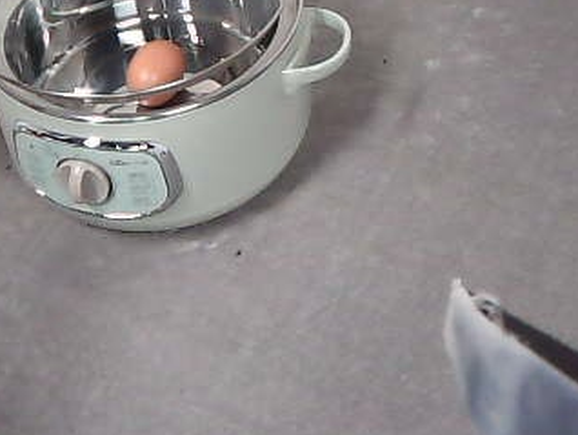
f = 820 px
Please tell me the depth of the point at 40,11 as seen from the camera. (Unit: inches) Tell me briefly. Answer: From the viewpoint of this photo, the point at 40,11 is 24.5 in away.
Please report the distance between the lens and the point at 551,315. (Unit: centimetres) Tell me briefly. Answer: The camera sees the point at 551,315 at a depth of 56.9 cm.
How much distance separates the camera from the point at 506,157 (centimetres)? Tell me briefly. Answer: The z-distance from the camera to the point at 506,157 is 65.2 cm.
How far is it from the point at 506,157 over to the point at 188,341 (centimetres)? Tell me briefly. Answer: Measured in 3D, the distance from the point at 506,157 to the point at 188,341 is 28.3 cm.
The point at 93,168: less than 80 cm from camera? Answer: Yes.
